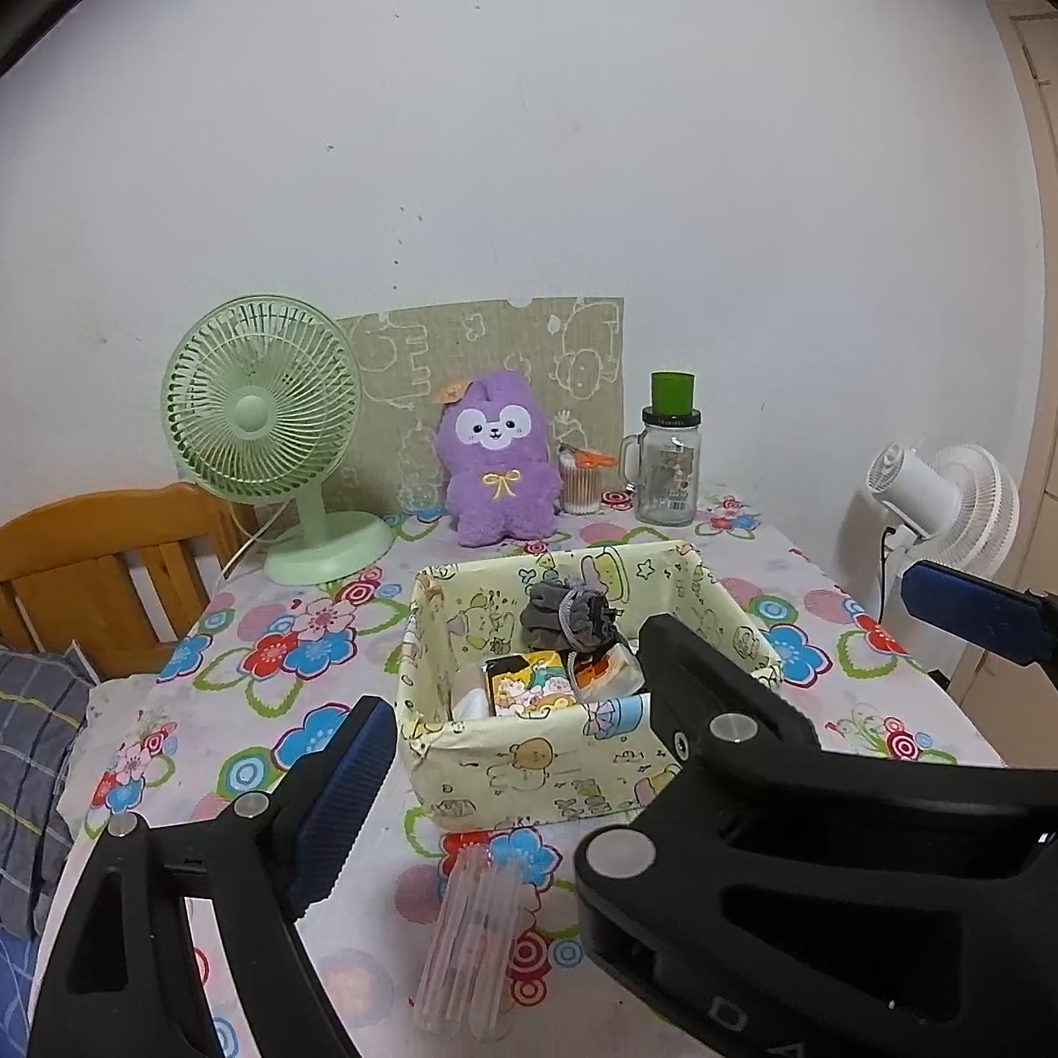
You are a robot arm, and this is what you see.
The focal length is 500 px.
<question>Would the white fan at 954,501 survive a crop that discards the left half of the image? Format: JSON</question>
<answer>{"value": "yes"}</answer>
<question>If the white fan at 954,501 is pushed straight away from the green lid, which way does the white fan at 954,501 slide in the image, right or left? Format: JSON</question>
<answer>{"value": "right"}</answer>
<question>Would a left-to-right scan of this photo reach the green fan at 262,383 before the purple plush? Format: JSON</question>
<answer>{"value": "yes"}</answer>
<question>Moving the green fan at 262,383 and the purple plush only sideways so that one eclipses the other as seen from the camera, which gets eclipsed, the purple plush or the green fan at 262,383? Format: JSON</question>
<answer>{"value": "the purple plush"}</answer>
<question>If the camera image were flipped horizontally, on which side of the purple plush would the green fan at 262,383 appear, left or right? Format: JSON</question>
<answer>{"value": "right"}</answer>
